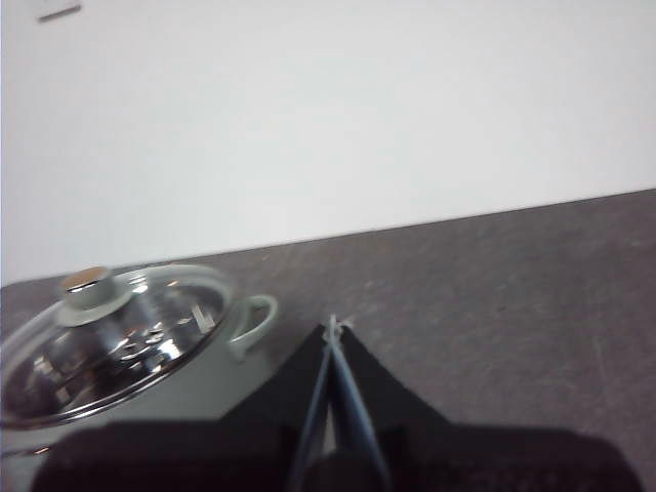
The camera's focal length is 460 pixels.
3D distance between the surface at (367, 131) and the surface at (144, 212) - 45 centimeters
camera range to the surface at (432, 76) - 70 centimeters
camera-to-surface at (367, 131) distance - 75 centimeters
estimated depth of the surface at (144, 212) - 88 centimeters
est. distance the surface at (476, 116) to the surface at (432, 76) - 9 centimeters
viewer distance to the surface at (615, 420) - 38 centimeters
